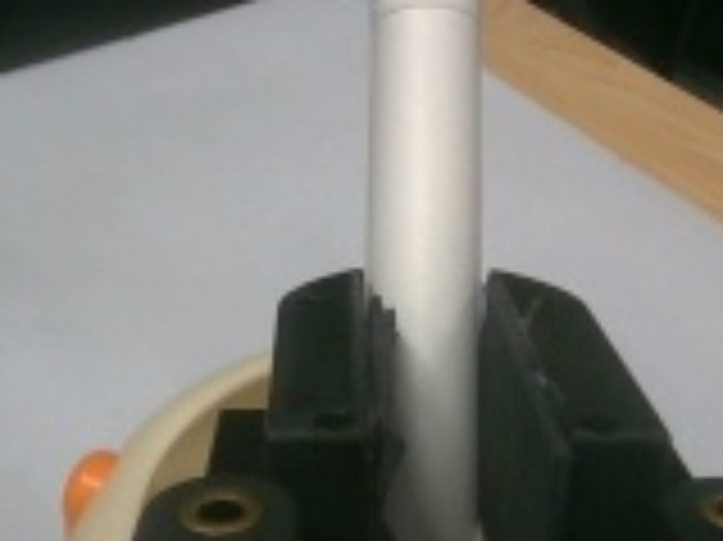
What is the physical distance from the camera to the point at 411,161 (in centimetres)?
10.3

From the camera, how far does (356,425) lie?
7.7 cm

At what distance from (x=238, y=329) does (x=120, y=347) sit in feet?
0.13

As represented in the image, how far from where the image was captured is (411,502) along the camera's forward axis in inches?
3.65

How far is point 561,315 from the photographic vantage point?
0.09 meters

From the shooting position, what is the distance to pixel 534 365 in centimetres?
8.5

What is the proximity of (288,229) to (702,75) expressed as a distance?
132.7 cm

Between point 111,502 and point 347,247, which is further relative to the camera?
point 347,247

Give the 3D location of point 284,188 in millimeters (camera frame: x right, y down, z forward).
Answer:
(-31, -32, 388)

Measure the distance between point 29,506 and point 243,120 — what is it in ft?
0.68

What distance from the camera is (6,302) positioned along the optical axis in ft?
1.09

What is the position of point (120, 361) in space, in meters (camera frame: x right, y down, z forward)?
(-0.077, 0.029, 0.313)

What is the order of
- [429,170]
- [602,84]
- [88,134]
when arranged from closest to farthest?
[429,170], [88,134], [602,84]

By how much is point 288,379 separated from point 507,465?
0.067ft

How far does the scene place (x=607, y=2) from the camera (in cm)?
158.9

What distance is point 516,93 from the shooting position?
0.45m

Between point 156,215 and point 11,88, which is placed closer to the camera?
point 156,215

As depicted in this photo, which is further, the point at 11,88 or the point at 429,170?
the point at 11,88

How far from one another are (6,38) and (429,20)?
2.389 feet

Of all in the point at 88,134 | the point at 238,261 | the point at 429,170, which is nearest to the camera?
the point at 429,170

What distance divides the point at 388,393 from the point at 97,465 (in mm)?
88

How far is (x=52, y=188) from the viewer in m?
0.38

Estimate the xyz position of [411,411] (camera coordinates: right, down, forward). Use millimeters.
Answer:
(5, 14, 96)
